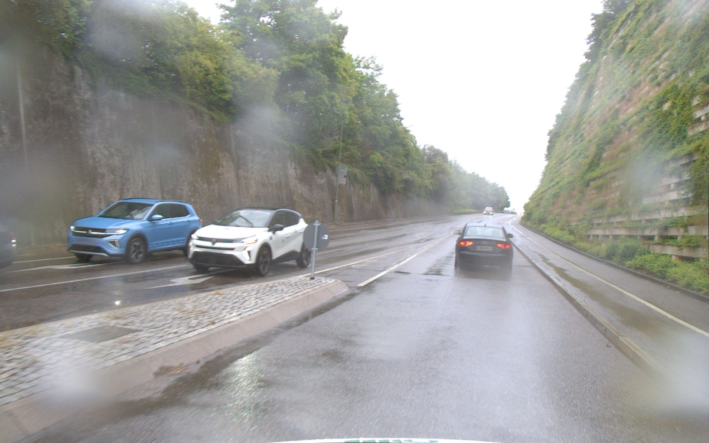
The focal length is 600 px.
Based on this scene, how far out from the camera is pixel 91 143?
18.9 m

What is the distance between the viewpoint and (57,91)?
17803 millimetres

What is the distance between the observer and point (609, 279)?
15.3 metres

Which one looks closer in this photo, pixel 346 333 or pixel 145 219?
pixel 346 333

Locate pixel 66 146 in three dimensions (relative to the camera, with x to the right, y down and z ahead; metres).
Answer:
(-8.80, -2.05, 17.85)

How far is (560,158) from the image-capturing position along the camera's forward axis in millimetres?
57604

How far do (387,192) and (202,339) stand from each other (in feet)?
164

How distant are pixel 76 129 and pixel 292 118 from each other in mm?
20579

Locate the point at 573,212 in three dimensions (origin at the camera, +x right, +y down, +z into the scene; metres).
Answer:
(14.36, -0.33, 40.16)

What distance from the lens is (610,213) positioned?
94.9 ft

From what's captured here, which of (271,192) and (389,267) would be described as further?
(271,192)

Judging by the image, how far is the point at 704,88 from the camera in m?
20.5

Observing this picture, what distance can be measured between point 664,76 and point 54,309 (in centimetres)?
2847

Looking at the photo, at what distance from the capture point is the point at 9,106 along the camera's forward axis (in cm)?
1606

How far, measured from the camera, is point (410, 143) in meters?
58.4

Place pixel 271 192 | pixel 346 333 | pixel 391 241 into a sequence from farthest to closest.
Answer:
1. pixel 271 192
2. pixel 391 241
3. pixel 346 333

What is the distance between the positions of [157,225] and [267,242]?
3.60 meters

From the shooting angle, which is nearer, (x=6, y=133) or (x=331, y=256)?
(x=6, y=133)

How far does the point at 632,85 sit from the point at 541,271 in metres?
22.2

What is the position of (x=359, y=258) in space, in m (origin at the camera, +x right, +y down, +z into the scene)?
(-0.03, 1.23, 19.11)

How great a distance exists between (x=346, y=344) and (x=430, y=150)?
72797 millimetres

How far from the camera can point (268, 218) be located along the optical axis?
16934 millimetres

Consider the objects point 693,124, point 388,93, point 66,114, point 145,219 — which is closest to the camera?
point 145,219
